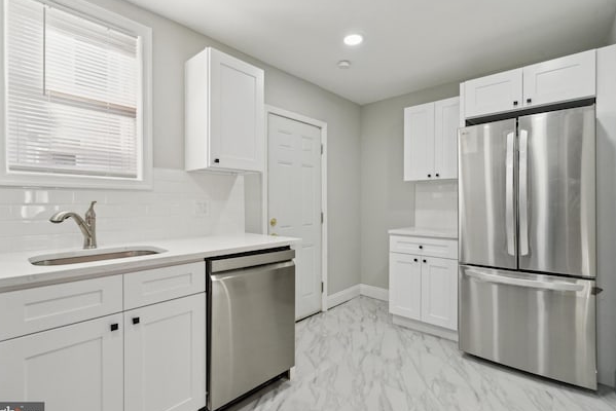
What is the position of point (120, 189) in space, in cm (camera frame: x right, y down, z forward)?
(-123, -11, 203)

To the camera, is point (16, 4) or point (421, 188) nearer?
point (16, 4)

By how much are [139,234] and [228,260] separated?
0.76 meters

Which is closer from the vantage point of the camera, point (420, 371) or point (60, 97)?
point (60, 97)

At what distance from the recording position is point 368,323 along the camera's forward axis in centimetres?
334

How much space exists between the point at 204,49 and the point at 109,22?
0.63m

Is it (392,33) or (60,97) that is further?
(392,33)

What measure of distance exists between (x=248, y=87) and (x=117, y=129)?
0.98 m

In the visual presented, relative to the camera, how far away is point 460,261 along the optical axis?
2.62 meters

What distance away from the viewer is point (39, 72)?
178 cm

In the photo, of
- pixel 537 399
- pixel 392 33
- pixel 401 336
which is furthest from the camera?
pixel 401 336

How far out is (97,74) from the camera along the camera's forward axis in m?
2.01

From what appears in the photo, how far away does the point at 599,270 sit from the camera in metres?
2.17

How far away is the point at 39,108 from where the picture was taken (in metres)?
1.78

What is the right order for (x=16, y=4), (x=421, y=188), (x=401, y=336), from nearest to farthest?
(x=16, y=4)
(x=401, y=336)
(x=421, y=188)

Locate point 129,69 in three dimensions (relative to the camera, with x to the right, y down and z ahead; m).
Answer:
(-1.25, -0.95, 2.15)

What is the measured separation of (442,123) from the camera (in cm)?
327

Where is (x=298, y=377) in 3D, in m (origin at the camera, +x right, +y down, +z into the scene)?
(-0.07, 1.25, 2.26)

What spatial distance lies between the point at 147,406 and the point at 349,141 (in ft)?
11.5

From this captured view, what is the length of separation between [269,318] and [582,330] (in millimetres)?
2089

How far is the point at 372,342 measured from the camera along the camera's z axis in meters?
2.87

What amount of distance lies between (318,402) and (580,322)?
1828 millimetres

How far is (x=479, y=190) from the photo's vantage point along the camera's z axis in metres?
2.51
